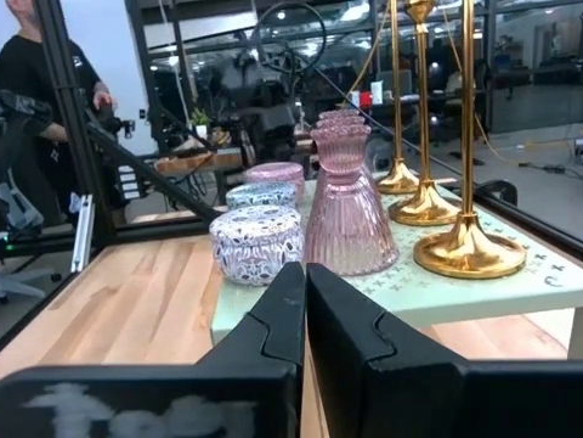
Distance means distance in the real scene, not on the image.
Point (101, 271) and point (516, 22): distance?

5246 millimetres

Any idea how far point (491, 278) is from point (303, 315)?

202 millimetres

Depth estimate for point (303, 315), please.

75 millimetres

Please determine whether point (539, 340) is closer to the camera than point (135, 248). (Y/N)

Y

Camera-to-point (516, 22) range?

4452 millimetres

Does point (491, 278) or point (101, 271) sit farther from the camera?

Point (101, 271)

Depth reading at point (570, 292)?

224 millimetres

